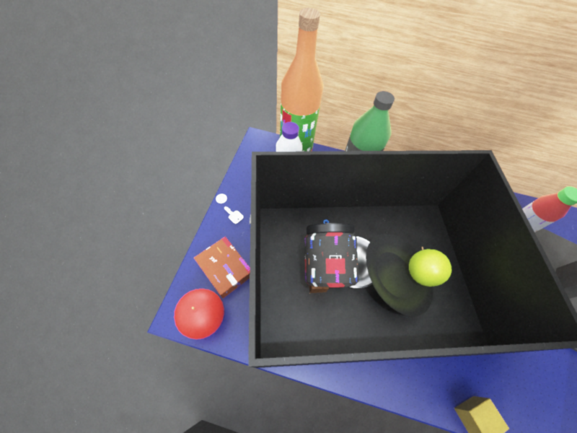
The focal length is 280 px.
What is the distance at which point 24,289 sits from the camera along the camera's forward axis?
53.73 inches

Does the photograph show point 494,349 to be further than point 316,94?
No

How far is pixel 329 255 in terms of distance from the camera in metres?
0.413

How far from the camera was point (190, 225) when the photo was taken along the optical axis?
5.162 feet

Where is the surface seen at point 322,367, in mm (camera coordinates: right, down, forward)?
(54, 244, 453)

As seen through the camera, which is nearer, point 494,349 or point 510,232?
point 494,349

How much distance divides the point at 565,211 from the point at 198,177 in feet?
5.366

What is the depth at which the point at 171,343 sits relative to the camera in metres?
1.282

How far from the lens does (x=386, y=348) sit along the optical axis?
0.469 m

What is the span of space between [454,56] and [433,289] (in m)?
0.576

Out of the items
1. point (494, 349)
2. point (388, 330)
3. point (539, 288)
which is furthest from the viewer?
point (388, 330)

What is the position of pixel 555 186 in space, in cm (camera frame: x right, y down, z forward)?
(89.2, -10.0, 93.5)

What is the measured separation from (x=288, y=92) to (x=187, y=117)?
1.715 metres

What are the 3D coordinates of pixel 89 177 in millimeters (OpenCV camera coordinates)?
(-1205, -233, 1694)

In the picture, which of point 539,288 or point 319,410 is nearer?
point 539,288

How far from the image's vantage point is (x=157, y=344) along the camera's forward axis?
1278mm

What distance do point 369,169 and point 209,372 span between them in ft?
3.866

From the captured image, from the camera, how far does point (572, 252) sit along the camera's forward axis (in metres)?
0.565

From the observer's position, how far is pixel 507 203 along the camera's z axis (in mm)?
433

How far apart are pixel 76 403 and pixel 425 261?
147.5 cm

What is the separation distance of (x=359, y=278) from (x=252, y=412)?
100.1cm

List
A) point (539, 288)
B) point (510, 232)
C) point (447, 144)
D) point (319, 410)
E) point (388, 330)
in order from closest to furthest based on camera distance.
point (539, 288)
point (510, 232)
point (388, 330)
point (447, 144)
point (319, 410)

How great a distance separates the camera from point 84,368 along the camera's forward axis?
1.219 metres
